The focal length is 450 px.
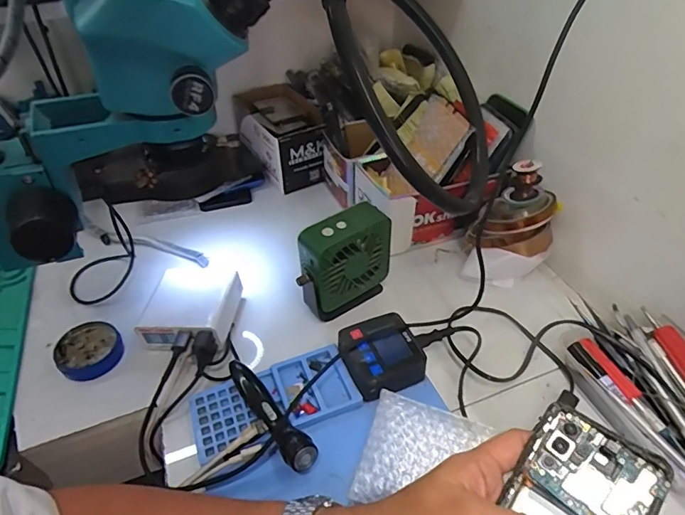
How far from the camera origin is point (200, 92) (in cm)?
34.4

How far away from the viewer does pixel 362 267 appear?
0.489m

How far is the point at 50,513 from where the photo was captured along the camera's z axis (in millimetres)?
301

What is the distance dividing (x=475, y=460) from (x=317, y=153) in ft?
1.633

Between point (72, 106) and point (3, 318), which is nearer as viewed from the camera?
point (72, 106)

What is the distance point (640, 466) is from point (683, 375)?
0.583ft

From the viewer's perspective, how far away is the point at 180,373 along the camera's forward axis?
1.468 feet

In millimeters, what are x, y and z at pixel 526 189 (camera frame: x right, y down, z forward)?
(210, -77, 518)

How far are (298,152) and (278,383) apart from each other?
349mm

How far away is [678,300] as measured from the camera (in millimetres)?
437

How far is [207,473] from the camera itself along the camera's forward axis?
361 millimetres

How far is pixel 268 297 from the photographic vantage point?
0.760 metres

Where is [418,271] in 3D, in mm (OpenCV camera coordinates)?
(97, 18, 579)

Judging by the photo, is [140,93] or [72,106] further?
[140,93]

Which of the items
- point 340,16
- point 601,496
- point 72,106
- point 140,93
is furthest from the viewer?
point 140,93

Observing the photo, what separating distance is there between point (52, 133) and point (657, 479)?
495 mm

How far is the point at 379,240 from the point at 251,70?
16.72 inches

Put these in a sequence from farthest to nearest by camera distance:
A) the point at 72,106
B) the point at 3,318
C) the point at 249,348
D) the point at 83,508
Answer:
the point at 249,348, the point at 3,318, the point at 72,106, the point at 83,508

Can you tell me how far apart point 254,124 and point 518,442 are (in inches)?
22.58

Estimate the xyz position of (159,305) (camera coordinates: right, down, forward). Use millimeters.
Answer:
(-205, 54, 508)

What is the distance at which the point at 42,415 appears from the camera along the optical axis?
0.428 m

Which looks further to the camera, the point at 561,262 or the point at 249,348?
the point at 249,348

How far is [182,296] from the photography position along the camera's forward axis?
0.504 meters
